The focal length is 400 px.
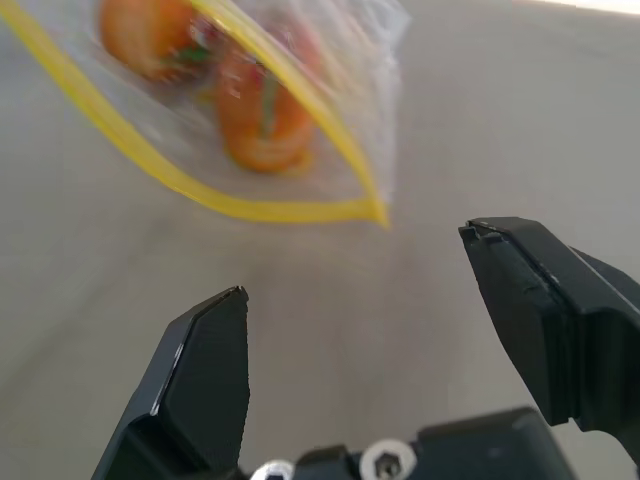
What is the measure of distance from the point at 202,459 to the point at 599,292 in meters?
0.071

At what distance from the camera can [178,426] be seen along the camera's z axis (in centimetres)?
6.6

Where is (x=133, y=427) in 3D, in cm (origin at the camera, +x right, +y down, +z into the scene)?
(-2.9, 3.0, 6.3)

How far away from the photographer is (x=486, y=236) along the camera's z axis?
8.2 cm

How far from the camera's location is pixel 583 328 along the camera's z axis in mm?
60

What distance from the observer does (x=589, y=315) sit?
0.194ft

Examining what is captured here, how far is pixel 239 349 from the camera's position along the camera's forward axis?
95mm

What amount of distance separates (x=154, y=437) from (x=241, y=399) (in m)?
0.025

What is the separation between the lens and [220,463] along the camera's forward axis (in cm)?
7.2

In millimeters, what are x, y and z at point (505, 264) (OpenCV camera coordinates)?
(35, 5, 73)

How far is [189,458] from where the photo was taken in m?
0.067

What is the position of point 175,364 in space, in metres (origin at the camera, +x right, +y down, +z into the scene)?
(-0.025, 0.023, 0.071)

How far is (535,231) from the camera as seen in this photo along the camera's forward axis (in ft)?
0.251

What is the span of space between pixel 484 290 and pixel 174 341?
65 millimetres

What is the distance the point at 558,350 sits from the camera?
6.3 centimetres

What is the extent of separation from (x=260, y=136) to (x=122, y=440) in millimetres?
146
